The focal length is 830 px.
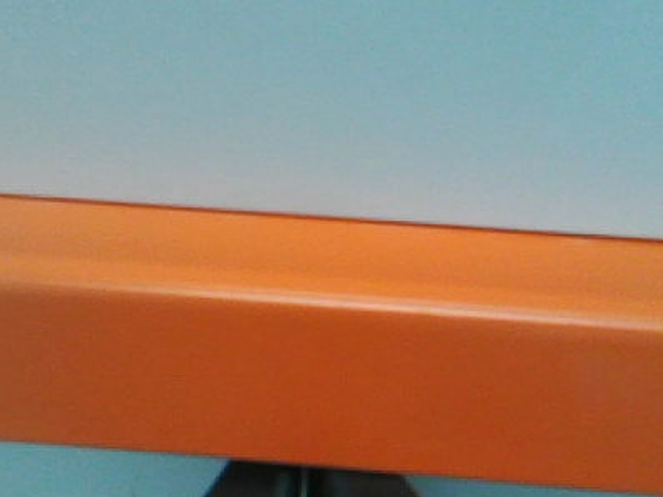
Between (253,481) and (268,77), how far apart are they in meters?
0.048

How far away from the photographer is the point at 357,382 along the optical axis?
0.090 metres

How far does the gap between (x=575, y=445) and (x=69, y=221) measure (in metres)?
0.068

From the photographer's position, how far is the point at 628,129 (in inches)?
3.95

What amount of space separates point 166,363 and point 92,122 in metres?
0.035

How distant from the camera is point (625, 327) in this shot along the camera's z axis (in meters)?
0.088

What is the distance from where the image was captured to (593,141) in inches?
4.00

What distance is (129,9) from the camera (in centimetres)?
9.9

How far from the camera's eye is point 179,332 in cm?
9.1

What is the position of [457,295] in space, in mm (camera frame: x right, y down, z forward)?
(14, 5, 91)

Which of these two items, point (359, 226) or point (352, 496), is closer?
point (352, 496)

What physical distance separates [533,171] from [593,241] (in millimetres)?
13

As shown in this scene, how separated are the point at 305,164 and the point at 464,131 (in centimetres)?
2.1

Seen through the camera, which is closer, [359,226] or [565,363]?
[565,363]

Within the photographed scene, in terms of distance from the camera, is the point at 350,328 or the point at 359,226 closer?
the point at 350,328

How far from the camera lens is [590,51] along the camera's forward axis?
9.6cm

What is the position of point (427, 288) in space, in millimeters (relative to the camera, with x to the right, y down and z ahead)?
(11, 5, 93)

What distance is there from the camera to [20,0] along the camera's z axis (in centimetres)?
10.0

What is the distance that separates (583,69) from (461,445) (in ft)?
0.149

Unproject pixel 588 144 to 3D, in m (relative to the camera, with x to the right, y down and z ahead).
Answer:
(0.031, -0.013, 0.102)

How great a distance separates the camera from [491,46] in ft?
0.318
